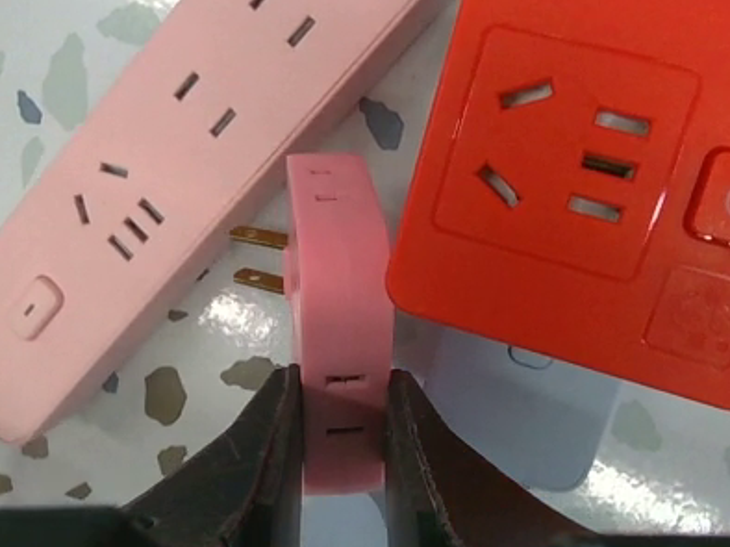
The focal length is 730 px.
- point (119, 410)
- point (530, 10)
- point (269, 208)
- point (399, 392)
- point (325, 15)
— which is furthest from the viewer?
point (119, 410)

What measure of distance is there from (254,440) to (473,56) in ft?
0.21

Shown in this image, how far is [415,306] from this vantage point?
0.11 metres

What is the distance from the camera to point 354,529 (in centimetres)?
19.9

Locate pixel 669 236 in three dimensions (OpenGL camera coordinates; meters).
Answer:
(0.043, 0.005, -0.105)

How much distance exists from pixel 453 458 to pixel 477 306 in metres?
0.03

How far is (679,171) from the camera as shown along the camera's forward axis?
0.339 ft

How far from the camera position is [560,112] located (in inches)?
4.18

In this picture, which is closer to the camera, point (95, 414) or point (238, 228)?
point (238, 228)

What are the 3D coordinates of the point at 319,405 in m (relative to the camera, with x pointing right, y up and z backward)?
(-0.008, -0.022, -0.120)

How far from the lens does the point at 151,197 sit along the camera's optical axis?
0.18 meters

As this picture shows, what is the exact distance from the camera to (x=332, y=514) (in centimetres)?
20.0

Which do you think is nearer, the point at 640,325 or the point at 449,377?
the point at 640,325

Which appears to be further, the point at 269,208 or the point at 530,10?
the point at 269,208

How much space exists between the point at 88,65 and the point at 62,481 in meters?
0.13

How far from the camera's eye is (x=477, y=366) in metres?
0.17

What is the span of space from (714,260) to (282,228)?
0.13 m

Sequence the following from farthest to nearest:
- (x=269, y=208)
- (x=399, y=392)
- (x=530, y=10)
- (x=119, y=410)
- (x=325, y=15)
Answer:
(x=119, y=410) → (x=269, y=208) → (x=325, y=15) → (x=399, y=392) → (x=530, y=10)

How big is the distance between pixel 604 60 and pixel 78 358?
0.15m

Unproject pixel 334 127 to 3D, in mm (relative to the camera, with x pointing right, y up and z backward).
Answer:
(-8, 39, -195)

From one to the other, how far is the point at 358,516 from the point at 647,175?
0.431 feet

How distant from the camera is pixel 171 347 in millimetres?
221

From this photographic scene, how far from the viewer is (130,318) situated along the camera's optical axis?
0.18 metres
